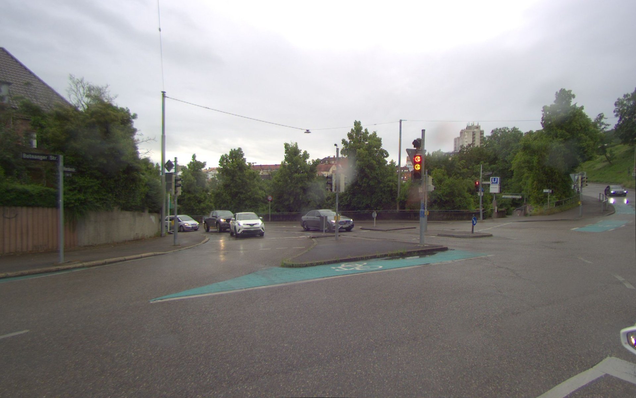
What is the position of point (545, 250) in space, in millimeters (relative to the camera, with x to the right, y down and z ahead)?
(7021, 1475, 10188)

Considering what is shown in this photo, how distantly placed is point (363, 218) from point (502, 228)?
49.4ft

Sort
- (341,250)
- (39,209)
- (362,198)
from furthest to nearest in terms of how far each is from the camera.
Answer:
(362,198) > (39,209) > (341,250)

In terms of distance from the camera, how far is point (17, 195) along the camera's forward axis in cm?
1127

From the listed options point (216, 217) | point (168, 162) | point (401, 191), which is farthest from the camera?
point (401, 191)

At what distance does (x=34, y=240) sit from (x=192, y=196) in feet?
123

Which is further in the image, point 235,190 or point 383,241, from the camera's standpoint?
point 235,190

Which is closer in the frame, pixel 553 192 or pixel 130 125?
pixel 130 125

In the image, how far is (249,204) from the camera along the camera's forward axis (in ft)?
148

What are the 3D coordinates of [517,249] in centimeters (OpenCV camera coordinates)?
(640, 150, 1060)

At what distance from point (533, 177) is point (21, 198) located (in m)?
37.4

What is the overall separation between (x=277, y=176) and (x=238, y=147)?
930cm

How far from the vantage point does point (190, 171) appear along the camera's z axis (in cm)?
4929

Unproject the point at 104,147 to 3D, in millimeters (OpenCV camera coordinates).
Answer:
(-8792, -2110, 13288)

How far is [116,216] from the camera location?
1557 cm

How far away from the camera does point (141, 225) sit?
18.0 m

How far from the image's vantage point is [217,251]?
1174cm

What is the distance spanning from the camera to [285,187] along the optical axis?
39.9 m

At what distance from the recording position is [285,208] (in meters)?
41.2

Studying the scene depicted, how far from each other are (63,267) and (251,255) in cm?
495

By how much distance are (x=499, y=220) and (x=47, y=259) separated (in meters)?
24.4

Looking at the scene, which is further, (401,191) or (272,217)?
(272,217)

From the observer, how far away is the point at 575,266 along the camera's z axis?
7.80m
